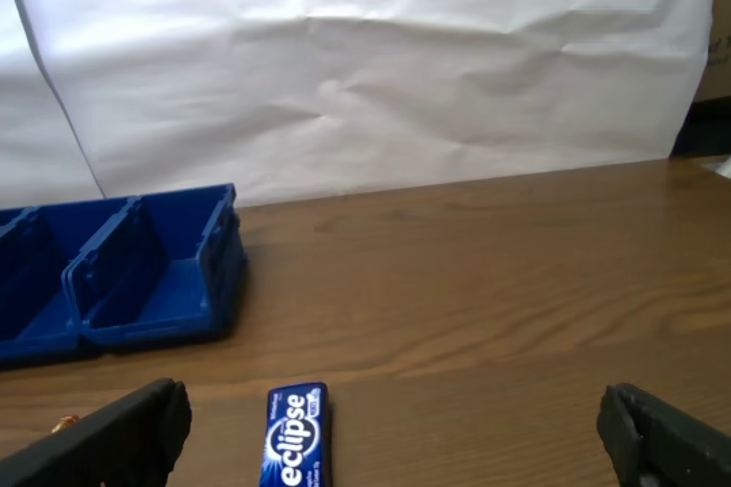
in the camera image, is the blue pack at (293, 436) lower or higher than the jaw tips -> lower
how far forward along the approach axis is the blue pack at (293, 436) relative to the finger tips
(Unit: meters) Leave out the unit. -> 0.102
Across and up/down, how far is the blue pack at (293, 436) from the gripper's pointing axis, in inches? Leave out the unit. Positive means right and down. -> [-2.5, 5.8]
